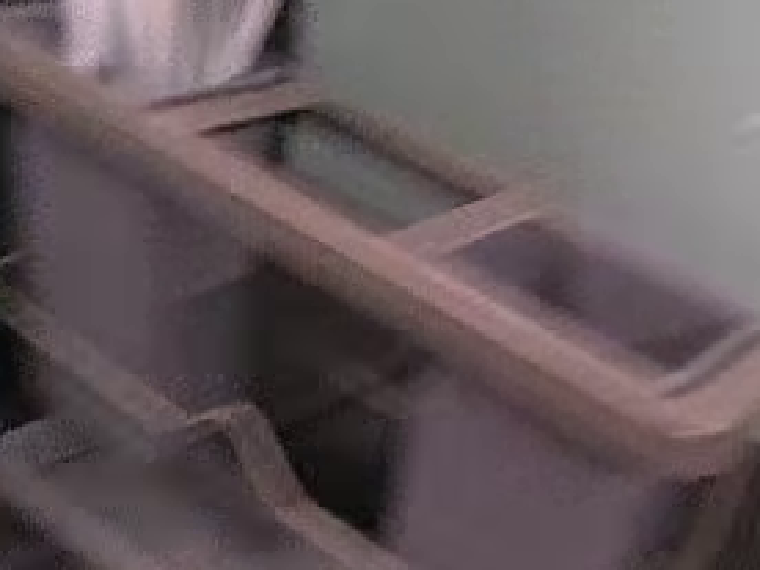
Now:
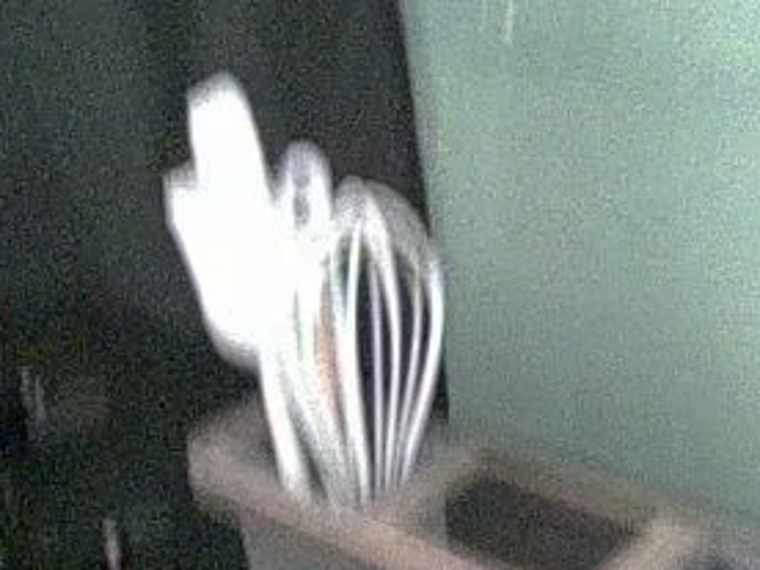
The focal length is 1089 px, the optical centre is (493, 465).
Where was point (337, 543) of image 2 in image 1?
[132, 131]
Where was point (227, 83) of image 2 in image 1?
out of view
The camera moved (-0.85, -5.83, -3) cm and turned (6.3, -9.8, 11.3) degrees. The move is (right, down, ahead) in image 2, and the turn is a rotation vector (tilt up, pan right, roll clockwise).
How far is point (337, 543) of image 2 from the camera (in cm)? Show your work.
In image 1: (132, 131)
Lens distortion: small
Corrected for the turn = (132, 131) rotated by (-6.3, 9.8, -11.3) degrees = (292, 323)
Shift in y = 323 - 543 = -220 px
Pixels from centre = 323 - 465 = -142 px
Depth = (focal length * move down - pixels from centre * move ahead) / shift = (1089 * (-5.83) - (-142) * (-3)) / (-220) = (-6348.87 - 426) / (-220) = -6774.87 / (-220) = 30.8 cm
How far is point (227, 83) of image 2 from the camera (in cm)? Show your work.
In image 1: out of view, so can't triangulate
Estimated depth ≈ 88.3 cm
